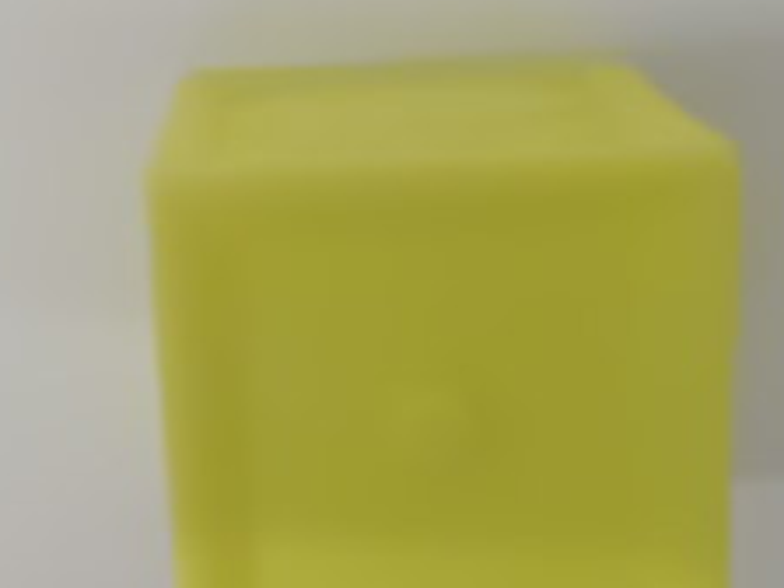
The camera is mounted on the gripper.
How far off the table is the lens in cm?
21.3 centimetres

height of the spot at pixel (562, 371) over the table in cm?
5.0 centimetres

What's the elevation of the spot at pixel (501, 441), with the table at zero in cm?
5.0 centimetres

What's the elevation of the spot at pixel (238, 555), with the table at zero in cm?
5.1 centimetres

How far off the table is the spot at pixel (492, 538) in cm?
5.0 centimetres

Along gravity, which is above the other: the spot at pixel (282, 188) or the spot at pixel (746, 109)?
the spot at pixel (282, 188)

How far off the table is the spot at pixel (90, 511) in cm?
0.0 centimetres

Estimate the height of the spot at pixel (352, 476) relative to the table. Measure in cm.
5.0 centimetres

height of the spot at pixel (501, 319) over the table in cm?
5.0 centimetres

